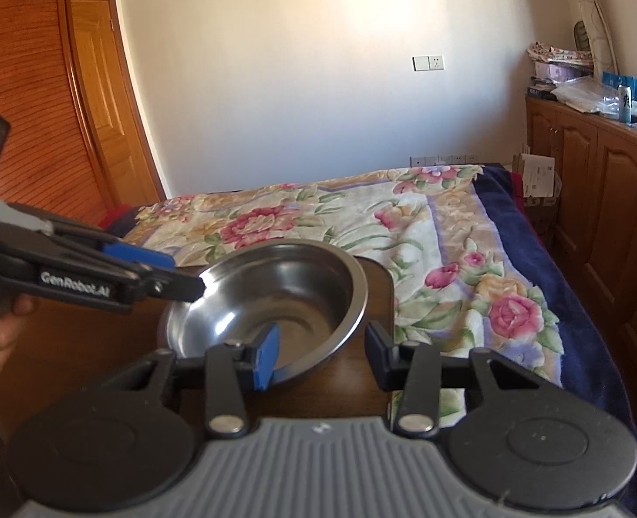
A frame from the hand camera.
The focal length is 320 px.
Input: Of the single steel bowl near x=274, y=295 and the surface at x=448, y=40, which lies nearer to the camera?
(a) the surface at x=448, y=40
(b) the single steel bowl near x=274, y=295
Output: b
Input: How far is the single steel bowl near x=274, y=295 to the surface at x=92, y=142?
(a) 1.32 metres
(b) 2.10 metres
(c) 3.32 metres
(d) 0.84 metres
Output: a
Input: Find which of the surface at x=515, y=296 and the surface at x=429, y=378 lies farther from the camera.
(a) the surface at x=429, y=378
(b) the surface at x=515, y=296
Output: b
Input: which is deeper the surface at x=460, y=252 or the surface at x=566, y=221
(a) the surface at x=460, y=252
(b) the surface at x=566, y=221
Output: b
